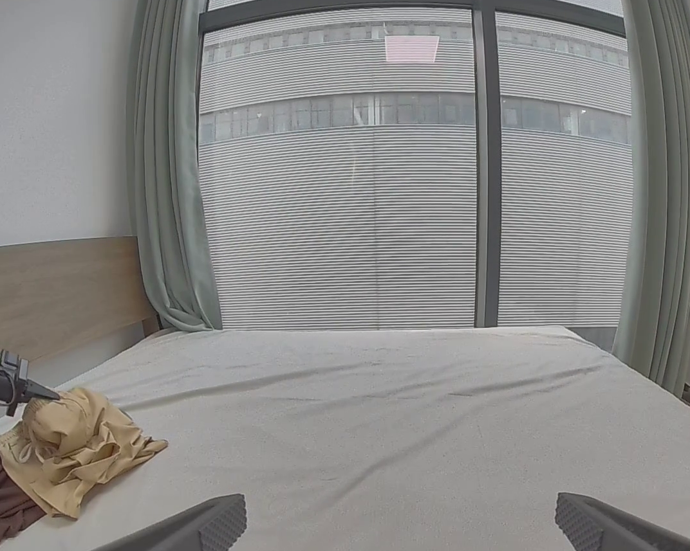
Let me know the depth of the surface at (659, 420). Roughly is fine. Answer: 50 cm
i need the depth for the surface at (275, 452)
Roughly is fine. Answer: 58 cm
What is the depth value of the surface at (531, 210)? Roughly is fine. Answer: 135 cm
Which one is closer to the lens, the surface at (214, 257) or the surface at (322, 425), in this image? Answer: the surface at (322, 425)
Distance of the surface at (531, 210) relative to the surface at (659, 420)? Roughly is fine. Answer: 106 cm
